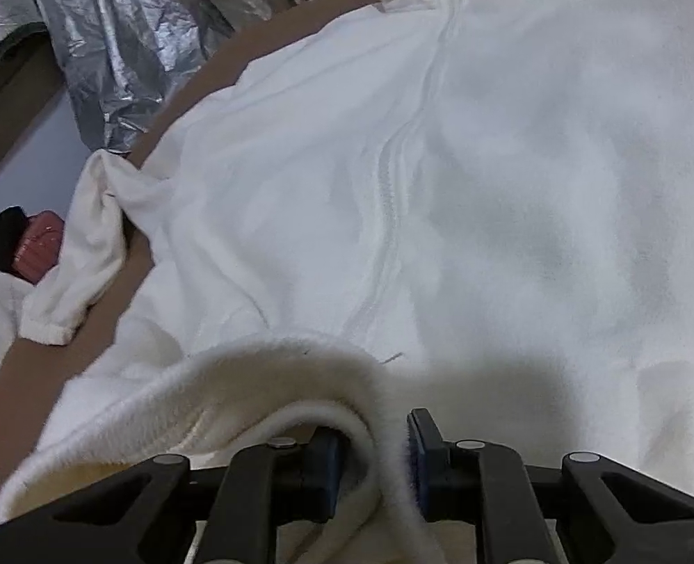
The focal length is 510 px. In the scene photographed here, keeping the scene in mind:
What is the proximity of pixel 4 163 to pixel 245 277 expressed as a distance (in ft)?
2.921

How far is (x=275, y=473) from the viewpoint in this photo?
0.294 feet

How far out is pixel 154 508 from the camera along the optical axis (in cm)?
7.1

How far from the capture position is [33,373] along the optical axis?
0.485 meters

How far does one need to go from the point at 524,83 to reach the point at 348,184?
0.363 ft

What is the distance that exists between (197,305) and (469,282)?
0.178 m

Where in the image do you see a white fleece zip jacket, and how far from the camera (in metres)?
(555, 159), 0.204 metres

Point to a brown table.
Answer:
[270,27]

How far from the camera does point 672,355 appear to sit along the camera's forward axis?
0.448 feet

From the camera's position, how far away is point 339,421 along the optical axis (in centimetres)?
11.6

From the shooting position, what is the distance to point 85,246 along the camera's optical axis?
1.619 feet

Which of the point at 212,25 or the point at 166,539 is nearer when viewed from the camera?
the point at 166,539

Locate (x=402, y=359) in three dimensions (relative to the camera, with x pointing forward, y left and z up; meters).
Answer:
(0.197, -0.021, -0.030)

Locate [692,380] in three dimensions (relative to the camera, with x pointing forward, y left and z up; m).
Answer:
(0.128, -0.103, -0.028)

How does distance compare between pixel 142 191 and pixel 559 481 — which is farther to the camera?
pixel 142 191

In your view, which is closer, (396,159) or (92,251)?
(396,159)

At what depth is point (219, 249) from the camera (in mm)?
327

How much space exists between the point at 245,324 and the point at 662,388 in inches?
7.93

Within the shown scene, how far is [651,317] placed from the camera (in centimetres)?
14.7
